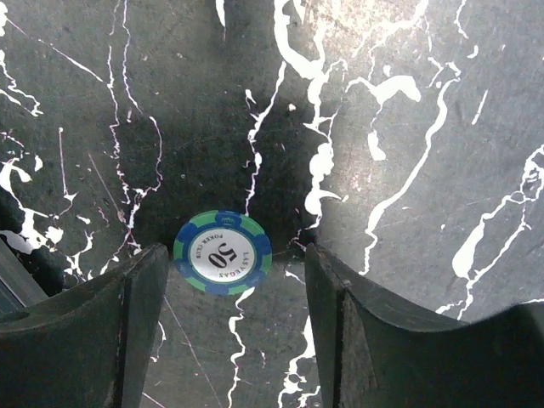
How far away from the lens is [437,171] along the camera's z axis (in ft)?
0.452

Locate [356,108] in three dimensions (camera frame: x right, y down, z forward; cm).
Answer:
(2.8, -3.2, 12.6)

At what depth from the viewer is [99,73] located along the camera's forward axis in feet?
0.384

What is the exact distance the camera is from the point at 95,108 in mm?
122

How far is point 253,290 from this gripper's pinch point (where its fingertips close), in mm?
23

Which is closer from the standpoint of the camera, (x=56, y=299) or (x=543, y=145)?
(x=56, y=299)

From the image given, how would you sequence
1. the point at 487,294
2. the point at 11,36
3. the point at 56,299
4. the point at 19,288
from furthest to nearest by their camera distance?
the point at 487,294 → the point at 19,288 → the point at 11,36 → the point at 56,299

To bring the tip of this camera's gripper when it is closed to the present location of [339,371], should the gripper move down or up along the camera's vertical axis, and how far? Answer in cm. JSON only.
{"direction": "down", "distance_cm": 2.1}

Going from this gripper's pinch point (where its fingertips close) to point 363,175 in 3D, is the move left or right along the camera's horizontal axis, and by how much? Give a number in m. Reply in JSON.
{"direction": "right", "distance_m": 0.049}

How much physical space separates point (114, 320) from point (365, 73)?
10.4 cm

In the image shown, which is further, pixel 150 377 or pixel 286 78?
pixel 150 377

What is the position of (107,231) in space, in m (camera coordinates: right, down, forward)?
(-0.066, 0.011, 0.144)

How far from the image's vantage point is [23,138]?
125 mm

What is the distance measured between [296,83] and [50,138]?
0.088m

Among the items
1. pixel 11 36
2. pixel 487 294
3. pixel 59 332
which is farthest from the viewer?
pixel 487 294

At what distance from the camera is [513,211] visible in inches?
5.78

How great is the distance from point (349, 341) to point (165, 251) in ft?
0.280

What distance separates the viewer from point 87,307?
0.259 ft

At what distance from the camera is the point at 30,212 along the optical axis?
0.139 m

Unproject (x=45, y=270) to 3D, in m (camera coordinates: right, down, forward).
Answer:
(-0.097, 0.028, 0.151)

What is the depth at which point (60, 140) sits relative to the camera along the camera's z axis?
12.6 cm

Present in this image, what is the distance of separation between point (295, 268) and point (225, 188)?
1.82 inches

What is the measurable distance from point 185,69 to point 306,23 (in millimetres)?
40

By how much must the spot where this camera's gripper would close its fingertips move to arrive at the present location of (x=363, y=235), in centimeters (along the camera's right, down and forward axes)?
(5.2, -0.7, 0.1)

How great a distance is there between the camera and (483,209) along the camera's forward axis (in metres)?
0.146

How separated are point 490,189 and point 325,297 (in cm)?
8.4

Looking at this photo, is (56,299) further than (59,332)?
Yes
